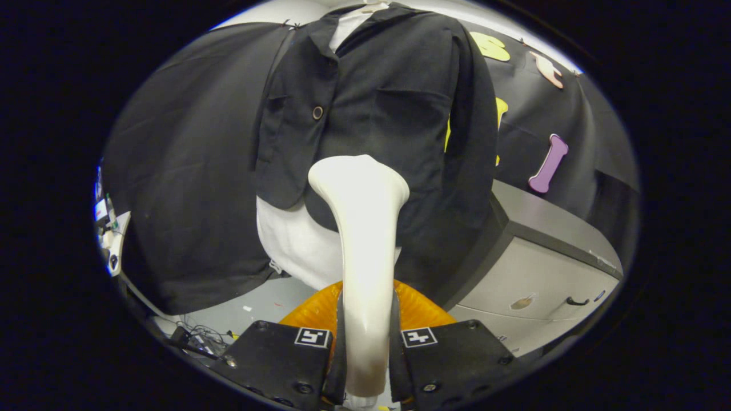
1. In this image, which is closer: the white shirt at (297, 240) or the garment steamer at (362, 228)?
The garment steamer.
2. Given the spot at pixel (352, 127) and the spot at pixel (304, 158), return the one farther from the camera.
The spot at pixel (304, 158).
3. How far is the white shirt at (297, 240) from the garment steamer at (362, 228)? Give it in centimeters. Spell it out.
Twenty-three centimetres.
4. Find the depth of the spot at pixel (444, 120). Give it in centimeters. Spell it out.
Twenty-one centimetres.
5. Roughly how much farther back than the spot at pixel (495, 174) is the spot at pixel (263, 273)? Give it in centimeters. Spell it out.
Thirty-two centimetres.
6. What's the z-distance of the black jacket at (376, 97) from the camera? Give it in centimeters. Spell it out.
Twenty-one centimetres.
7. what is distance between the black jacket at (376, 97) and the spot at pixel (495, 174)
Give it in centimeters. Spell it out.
Sixty-one centimetres.
